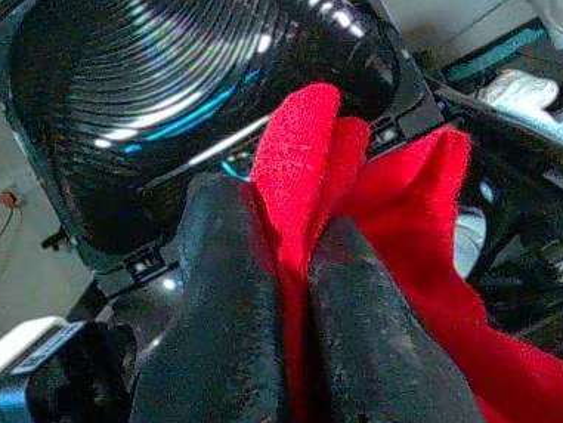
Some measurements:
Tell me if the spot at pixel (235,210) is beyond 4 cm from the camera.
Yes
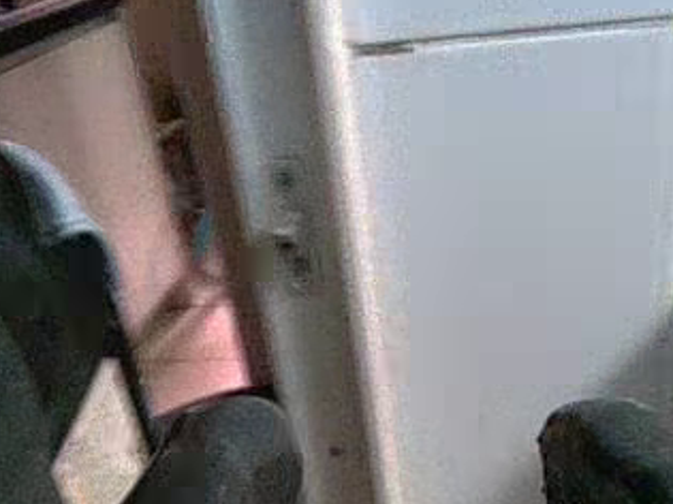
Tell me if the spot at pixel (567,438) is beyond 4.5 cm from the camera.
Yes
